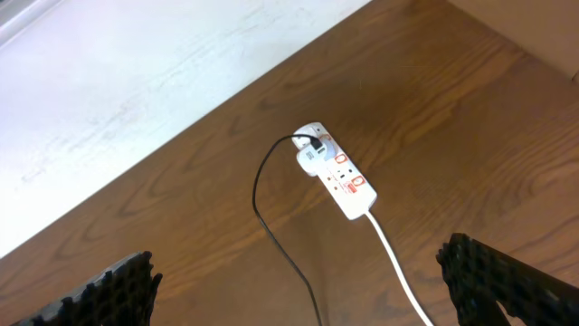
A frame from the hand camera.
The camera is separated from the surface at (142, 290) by 8.8cm.
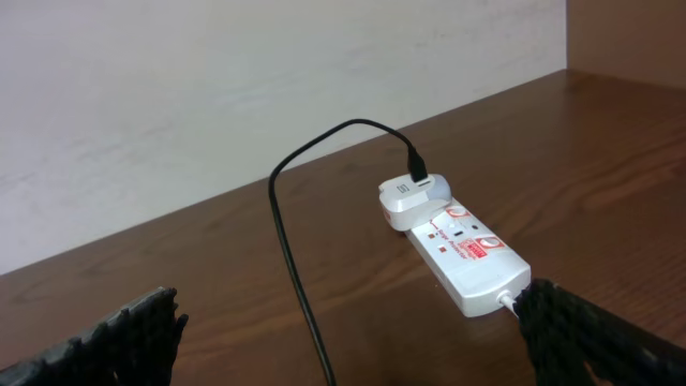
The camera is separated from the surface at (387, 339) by 28.3cm.
